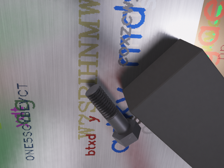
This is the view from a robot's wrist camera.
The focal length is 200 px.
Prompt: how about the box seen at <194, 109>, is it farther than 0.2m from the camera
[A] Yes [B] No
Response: B

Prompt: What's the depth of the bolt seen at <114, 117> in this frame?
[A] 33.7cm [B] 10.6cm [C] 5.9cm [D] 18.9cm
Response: D

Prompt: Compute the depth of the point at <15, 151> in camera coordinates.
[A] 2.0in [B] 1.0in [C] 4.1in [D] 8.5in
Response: D

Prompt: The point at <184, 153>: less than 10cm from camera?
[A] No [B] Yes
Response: A

